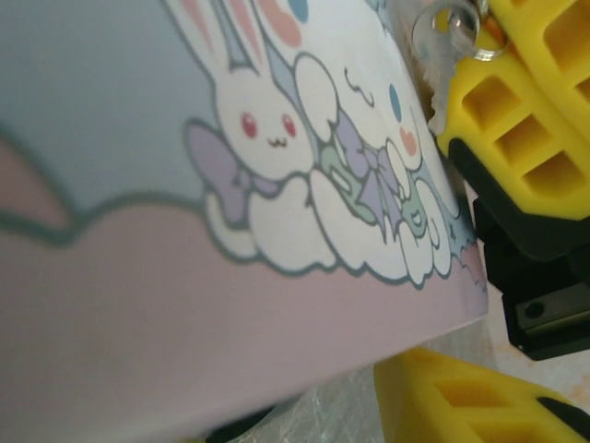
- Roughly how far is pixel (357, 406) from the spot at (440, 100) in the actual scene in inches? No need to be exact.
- A string stretched from pixel (357, 406) to the spot at (440, 100) would measure 6 inches.
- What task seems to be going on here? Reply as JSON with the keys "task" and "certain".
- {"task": "moving the gripper close to an item printed with cartoon characters, possibly to handle it or something near it", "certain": false}
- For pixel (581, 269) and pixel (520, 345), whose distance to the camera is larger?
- As for pixel (581, 269) and pixel (520, 345), the farther away is pixel (520, 345).
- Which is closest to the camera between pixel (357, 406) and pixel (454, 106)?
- For pixel (357, 406) versus pixel (454, 106), closer to the camera is pixel (454, 106).
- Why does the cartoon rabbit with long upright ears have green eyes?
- Its eyes are pinkish red, not green.
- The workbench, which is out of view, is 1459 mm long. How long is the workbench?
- The workbench is 1459 mm long.
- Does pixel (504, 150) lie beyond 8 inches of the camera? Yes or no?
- no
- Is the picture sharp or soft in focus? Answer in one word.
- Soft
